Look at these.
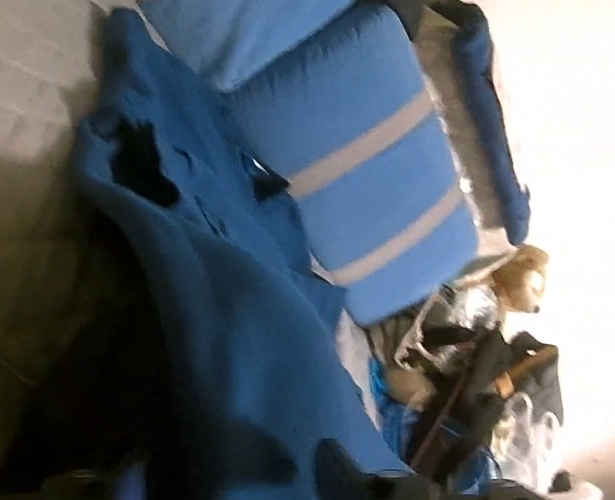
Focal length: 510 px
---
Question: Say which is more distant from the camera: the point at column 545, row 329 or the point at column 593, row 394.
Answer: The point at column 593, row 394.

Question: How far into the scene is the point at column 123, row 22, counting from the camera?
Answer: 389 mm.

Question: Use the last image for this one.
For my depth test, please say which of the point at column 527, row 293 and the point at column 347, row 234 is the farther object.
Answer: The point at column 527, row 293.

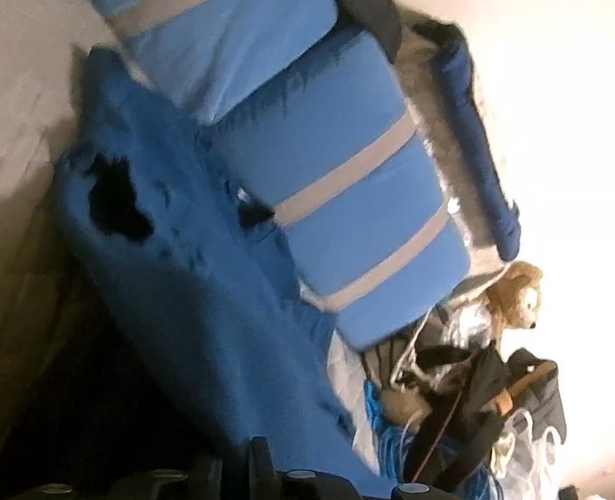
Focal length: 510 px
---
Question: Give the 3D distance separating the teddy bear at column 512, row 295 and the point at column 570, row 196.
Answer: 305 mm.

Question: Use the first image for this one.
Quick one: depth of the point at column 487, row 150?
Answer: 885 mm.

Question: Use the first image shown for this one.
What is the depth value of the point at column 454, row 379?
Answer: 923 mm.

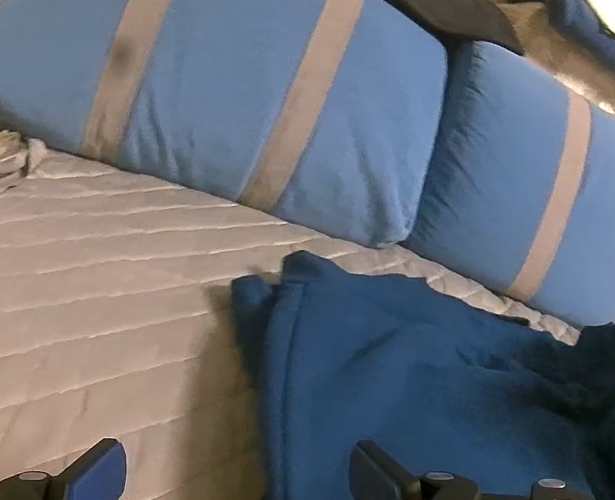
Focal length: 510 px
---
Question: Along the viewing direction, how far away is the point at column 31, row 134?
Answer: 458 mm.

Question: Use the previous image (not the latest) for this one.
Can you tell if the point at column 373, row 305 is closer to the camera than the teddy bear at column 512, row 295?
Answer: Yes.

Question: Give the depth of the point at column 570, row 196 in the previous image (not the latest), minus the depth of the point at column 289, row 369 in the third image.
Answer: 921 mm.

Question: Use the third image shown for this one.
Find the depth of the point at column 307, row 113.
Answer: 521 mm.

